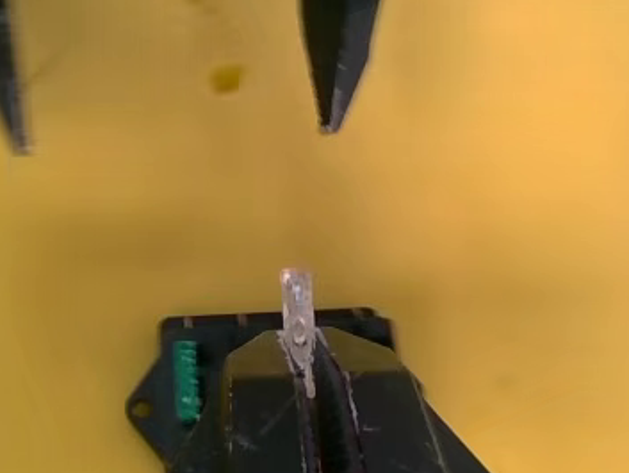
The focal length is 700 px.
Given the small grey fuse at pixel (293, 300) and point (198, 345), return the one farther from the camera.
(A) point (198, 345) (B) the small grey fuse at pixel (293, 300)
A
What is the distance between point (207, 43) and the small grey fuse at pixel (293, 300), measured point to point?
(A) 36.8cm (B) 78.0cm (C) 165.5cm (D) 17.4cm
D
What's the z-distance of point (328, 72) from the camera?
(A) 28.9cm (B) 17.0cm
B
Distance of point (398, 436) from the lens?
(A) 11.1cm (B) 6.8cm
B
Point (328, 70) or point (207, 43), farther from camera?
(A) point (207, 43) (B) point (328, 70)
A
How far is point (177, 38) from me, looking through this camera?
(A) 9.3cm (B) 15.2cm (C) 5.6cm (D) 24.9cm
D
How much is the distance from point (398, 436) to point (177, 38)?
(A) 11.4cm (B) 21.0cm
B
